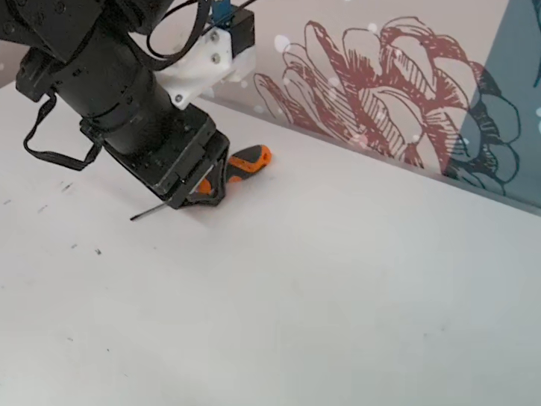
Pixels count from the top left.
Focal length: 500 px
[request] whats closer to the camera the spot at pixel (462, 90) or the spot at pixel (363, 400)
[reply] spot at pixel (363, 400)
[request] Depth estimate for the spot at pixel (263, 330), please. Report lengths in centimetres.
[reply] 37.9
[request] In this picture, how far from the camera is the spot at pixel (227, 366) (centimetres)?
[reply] 35.1
